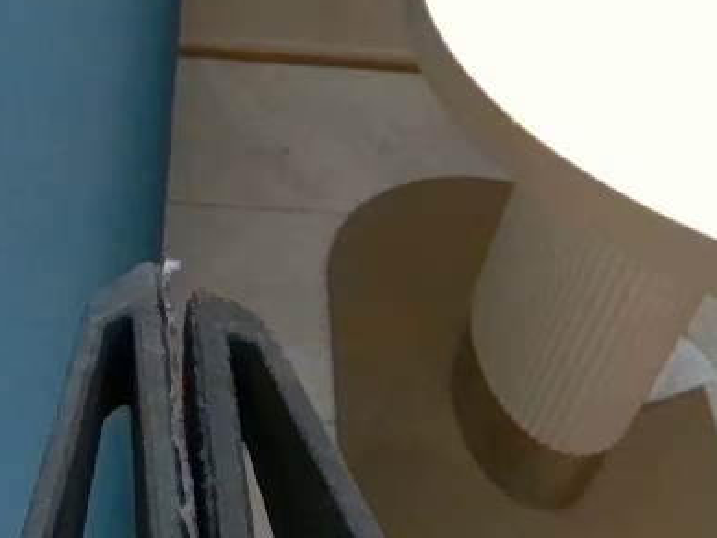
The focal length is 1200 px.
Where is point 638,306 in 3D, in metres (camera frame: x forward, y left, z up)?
(1.011, -0.205, -0.033)

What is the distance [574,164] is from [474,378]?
0.843 metres

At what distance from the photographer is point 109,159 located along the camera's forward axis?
729 mm

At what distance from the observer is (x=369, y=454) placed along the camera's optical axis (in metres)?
1.211

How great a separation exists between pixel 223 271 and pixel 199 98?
1.021ft

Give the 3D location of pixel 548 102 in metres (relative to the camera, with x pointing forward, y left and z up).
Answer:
(0.395, -0.053, 0.049)

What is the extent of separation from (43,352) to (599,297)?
21.00 inches

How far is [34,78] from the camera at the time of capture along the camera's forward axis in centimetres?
77.4

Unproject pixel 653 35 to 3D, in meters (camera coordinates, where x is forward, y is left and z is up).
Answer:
(0.436, -0.091, 0.075)

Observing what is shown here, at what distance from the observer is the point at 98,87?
775 mm

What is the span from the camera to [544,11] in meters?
0.435

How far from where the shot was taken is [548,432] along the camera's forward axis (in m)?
1.136

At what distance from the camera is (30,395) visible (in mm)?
581

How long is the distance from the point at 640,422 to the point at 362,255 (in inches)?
13.31

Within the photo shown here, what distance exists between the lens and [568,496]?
119.2 cm

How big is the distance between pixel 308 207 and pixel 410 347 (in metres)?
0.230

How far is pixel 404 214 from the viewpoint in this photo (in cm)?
146.5
